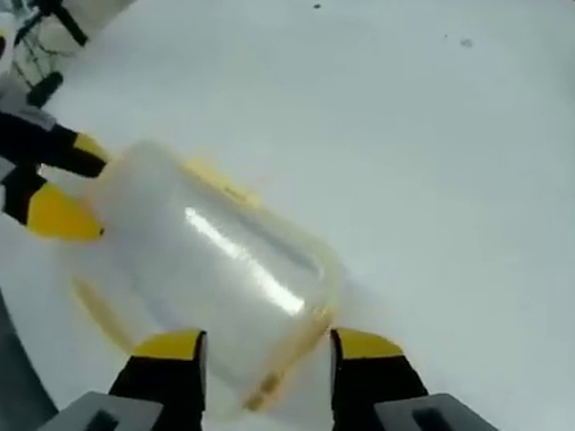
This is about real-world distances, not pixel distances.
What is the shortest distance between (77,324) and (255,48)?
36.8cm

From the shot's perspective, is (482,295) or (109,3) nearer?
(482,295)

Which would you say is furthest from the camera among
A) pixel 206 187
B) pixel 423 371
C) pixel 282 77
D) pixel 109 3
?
pixel 109 3

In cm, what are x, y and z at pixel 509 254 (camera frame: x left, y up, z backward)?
(-17.8, -3.5, -18.1)

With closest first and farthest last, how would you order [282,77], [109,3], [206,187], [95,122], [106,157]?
[106,157]
[206,187]
[282,77]
[95,122]
[109,3]

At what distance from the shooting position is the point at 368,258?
0.664ft

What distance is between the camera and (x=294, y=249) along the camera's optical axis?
0.703 ft

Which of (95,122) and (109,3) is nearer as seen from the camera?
(95,122)

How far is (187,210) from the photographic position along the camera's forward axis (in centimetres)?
24.1

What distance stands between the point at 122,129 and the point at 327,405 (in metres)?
0.351

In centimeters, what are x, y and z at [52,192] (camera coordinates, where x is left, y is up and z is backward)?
(13.5, 1.0, -12.7)

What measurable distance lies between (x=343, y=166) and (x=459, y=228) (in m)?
0.107

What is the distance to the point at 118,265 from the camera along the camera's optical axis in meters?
0.233

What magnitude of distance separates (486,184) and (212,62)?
328mm

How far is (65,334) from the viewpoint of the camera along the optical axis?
21.4cm

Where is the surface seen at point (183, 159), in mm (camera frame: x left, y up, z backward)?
(100, 53, -263)

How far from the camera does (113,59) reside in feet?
1.247

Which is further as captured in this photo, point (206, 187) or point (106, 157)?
point (206, 187)

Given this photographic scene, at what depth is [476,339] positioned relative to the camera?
165mm

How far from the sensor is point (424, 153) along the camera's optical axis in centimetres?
22.4

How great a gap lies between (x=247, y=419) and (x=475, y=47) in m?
0.449

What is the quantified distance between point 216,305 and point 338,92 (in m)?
0.221

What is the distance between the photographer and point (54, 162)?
168 mm
